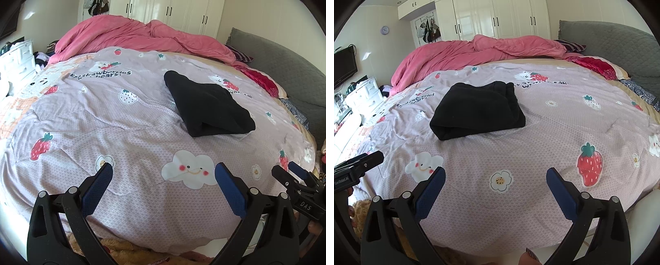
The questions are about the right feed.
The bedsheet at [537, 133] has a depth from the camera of 23.5 centimetres.
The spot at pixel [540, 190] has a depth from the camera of 15.3 centimetres.
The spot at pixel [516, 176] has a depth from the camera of 17.6 centimetres.
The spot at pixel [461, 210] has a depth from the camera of 14.9 centimetres.
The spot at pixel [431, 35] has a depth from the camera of 211.4 centimetres.
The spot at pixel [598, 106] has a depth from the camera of 28.7 centimetres.
